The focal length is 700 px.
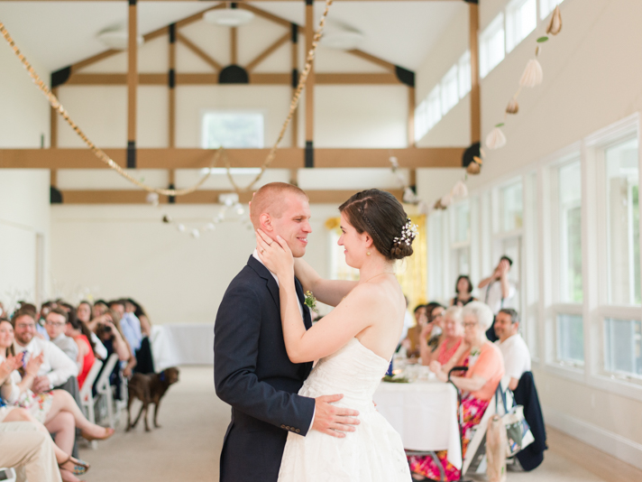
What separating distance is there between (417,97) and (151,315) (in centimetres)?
674

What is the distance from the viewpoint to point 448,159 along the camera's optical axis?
901 centimetres

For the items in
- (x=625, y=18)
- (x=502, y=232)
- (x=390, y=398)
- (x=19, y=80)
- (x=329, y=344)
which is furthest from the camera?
(x=19, y=80)

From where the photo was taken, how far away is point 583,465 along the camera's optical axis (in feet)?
16.4

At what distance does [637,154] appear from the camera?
5362 mm

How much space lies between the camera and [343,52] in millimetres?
13897

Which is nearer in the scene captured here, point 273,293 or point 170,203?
point 273,293

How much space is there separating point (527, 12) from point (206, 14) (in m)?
4.50

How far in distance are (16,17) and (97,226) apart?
4.48 metres

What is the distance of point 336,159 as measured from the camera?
903cm

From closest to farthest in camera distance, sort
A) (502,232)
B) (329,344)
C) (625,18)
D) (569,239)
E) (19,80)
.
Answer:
(329,344) < (625,18) < (569,239) < (502,232) < (19,80)

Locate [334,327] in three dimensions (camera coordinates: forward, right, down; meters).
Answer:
(1.80, 0.04, 0.22)

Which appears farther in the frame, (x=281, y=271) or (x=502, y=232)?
(x=502, y=232)

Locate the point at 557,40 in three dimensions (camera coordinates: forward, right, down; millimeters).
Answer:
(6531, 2202, -1866)

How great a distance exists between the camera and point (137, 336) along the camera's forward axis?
7.76m

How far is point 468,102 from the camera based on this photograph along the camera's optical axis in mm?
9672

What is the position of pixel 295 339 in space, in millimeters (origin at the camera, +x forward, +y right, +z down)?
(1770, -65, 249)

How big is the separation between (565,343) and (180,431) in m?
3.74

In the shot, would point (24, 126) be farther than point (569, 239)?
Yes

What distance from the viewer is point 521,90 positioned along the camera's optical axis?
7.41m

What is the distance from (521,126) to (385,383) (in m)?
4.15

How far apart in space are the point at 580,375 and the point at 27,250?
10.0 metres

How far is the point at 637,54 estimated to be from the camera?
5.00m
